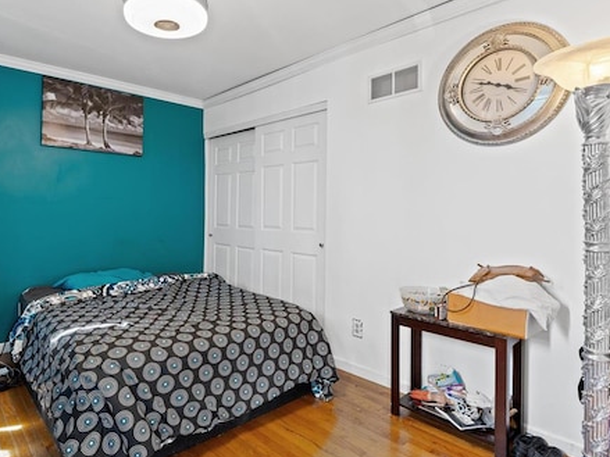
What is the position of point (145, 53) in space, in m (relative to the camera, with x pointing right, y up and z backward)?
(-1.28, 1.39, -2.92)

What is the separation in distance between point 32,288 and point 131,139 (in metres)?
1.63

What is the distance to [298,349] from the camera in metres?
2.53

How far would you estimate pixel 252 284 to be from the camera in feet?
12.9

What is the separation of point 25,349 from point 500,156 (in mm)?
3171

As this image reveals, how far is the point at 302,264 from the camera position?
11.4ft

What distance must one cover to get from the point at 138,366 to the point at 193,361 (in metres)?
0.30

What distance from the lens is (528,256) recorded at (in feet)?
7.51

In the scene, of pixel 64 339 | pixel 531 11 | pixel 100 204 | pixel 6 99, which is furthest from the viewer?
pixel 100 204

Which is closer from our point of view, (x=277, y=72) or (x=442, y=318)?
(x=442, y=318)

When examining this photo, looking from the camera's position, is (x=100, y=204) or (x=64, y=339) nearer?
(x=64, y=339)

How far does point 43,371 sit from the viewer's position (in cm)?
197

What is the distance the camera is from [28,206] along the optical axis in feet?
10.1

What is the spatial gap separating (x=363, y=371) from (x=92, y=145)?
3.05 m

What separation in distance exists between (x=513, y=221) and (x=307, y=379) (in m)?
1.54

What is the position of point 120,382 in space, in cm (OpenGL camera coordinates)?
(-83, -69, -168)

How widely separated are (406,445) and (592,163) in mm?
1613

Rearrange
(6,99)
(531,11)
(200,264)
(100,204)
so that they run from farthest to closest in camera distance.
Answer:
(200,264), (100,204), (6,99), (531,11)

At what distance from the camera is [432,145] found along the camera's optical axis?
2613 millimetres

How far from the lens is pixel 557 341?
2.22 meters

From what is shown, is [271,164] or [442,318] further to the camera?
[271,164]

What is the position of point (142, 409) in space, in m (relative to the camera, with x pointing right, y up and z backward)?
(-0.75, -0.83, -1.73)

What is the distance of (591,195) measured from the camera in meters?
1.80
